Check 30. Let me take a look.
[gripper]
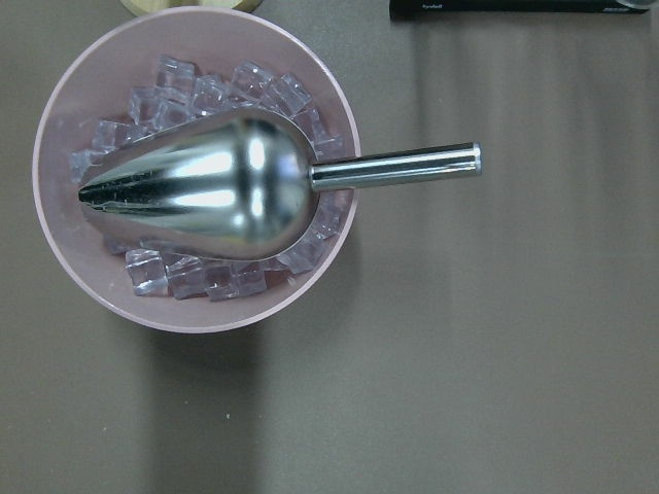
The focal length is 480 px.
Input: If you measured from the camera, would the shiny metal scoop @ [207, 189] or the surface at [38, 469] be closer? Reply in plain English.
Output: It's the shiny metal scoop @ [207, 189].
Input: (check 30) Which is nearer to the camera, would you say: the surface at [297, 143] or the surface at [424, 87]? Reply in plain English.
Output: Should be the surface at [297, 143].
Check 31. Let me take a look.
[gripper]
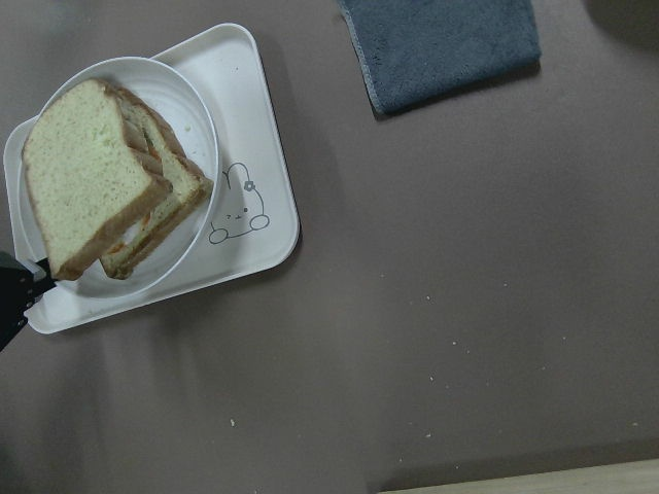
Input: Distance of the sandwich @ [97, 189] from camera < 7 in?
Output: No
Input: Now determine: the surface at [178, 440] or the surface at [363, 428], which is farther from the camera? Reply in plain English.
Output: The surface at [178, 440] sits farther back.
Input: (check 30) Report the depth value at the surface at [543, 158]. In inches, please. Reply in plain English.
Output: I'd say 15.1 in.
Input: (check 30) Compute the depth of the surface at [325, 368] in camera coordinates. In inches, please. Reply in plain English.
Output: Estimated at 14.9 in.
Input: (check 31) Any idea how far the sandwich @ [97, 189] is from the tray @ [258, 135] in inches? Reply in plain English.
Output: Approximately 5.3 in.
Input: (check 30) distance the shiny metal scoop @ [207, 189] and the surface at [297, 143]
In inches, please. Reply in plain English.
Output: About 2.3 in.
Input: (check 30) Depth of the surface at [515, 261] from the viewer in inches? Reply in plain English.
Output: Around 15.0 in.
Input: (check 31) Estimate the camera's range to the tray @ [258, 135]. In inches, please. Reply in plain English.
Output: Roughly 16.1 in from the viewpoint.
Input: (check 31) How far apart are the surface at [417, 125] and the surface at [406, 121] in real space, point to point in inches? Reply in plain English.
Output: Roughly 0.4 in in a straight line.
